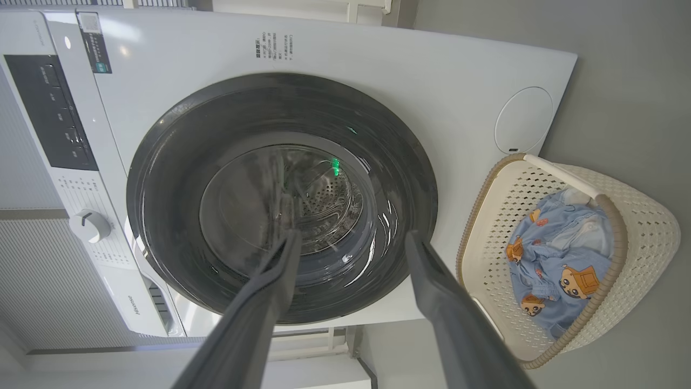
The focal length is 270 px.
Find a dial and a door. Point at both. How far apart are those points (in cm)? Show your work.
Dial: pixel (89, 225), depth ~ 40.3 cm
Door: pixel (161, 178), depth ~ 35.6 cm
Offset across the image ~ 16.7 cm
Depth offset = 40.3 - 35.6 = 4.7 cm
Straight-line distance = sqrt(offset across the image**2 + depth offset**2) = sqrt(16.7**2 + 4.7**2) = 17.3 cm
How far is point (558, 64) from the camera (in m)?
0.386
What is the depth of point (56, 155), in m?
0.351
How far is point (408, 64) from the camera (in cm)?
35.5
